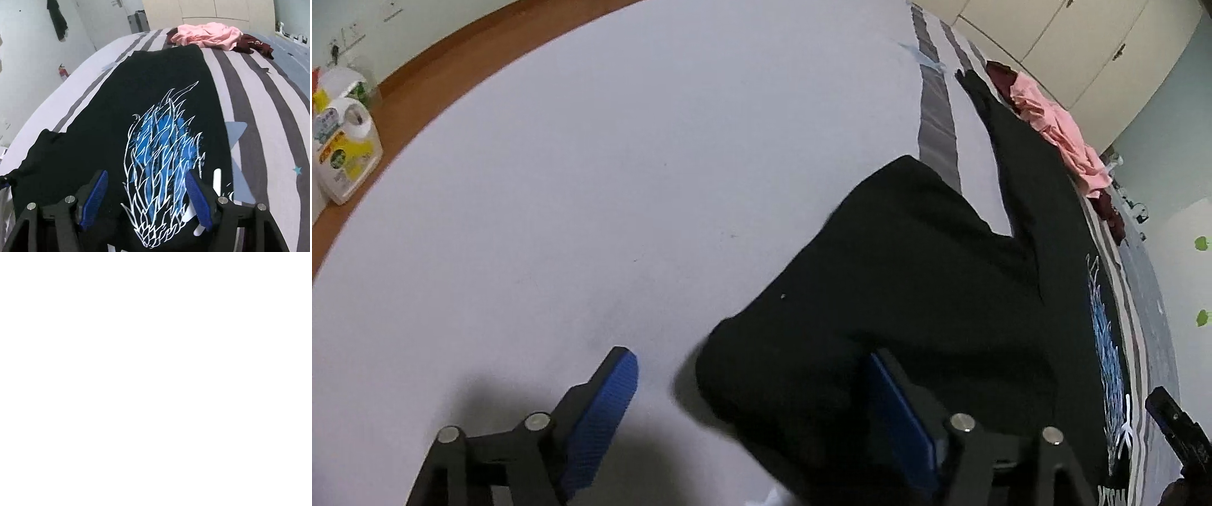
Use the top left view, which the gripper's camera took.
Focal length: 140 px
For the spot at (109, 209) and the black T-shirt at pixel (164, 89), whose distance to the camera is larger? The black T-shirt at pixel (164, 89)
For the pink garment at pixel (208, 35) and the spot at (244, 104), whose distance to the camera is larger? The pink garment at pixel (208, 35)
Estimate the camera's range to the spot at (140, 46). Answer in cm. Around 62.0 centimetres
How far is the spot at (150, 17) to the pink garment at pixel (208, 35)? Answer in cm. Around 123.2 centimetres
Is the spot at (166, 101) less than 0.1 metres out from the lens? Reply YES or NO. NO
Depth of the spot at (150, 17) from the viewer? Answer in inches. Around 50.9 inches
